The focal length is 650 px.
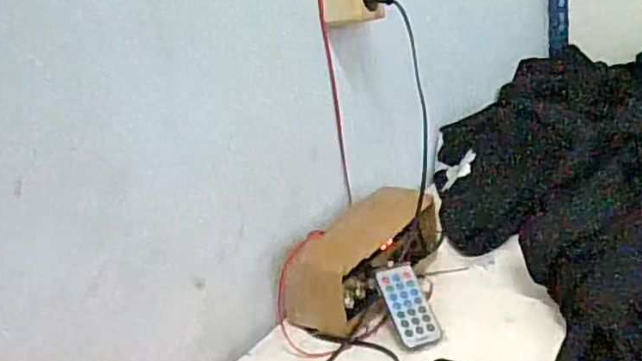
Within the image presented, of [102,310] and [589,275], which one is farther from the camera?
[589,275]

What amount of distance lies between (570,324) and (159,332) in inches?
14.00

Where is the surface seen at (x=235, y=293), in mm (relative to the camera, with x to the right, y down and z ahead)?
(-78, 104, 600)

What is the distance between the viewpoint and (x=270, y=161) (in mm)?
631

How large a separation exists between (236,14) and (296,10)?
0.08 metres

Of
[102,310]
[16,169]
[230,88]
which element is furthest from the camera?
[230,88]

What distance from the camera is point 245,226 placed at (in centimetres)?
60.7

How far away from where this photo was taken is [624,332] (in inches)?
21.10

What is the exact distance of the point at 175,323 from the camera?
55.0 cm

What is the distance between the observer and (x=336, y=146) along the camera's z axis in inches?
27.89

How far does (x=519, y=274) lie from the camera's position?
64.7cm

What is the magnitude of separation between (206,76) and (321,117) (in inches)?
6.30

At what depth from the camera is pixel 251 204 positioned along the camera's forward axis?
2.013 ft

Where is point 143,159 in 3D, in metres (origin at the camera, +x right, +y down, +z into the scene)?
(-0.136, -0.016, 0.513)

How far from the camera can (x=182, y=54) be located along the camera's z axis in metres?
0.54

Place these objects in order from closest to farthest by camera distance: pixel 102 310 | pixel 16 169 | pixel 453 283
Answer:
pixel 16 169, pixel 102 310, pixel 453 283

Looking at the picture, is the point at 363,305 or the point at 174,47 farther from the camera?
the point at 363,305

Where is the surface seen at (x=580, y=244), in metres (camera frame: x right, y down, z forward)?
(0.261, 0.064, 0.627)

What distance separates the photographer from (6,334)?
436 mm

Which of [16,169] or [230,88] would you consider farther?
[230,88]

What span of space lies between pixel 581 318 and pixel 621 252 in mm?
91

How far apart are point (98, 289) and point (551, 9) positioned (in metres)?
1.03

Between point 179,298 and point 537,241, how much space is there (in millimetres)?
351
